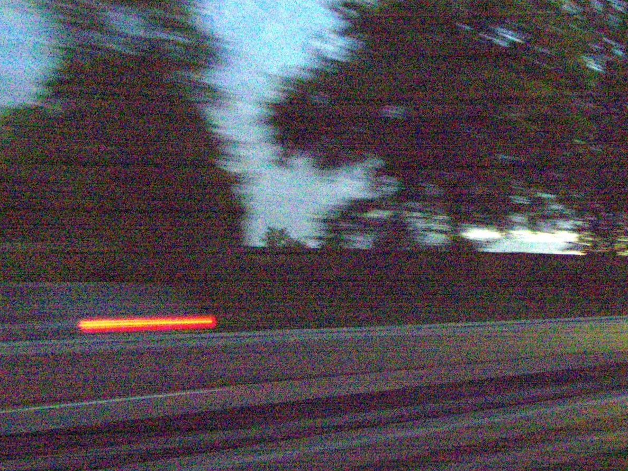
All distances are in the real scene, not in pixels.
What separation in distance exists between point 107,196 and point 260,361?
7.24 m

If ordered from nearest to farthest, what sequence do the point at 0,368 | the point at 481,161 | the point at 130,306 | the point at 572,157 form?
the point at 0,368
the point at 130,306
the point at 481,161
the point at 572,157

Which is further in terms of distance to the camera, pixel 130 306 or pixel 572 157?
pixel 572 157

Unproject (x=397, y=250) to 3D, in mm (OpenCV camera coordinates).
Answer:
(3052, 523, 18812)

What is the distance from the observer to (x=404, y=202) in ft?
61.0

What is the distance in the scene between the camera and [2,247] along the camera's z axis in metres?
16.7

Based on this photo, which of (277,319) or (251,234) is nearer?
(277,319)

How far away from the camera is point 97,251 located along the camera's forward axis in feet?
48.9

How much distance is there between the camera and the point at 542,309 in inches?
821

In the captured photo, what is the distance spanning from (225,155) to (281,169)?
586cm

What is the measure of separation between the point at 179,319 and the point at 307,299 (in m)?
9.91

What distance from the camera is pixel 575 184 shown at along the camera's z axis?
20861 mm

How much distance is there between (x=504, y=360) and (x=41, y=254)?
55.3 feet

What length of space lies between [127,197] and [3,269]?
13.3ft

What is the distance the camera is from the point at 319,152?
1933 centimetres

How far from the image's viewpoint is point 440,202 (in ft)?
68.2

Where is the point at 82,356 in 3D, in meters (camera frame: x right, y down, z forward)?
(-2.97, 1.53, 7.21)

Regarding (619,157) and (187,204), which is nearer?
(187,204)

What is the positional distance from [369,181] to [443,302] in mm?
5203

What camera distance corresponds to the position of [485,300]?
19827 millimetres

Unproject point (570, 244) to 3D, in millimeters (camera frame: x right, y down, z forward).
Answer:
(12013, 382, 23036)

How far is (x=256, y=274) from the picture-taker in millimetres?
18288

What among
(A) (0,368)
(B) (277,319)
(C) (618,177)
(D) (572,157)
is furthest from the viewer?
(C) (618,177)
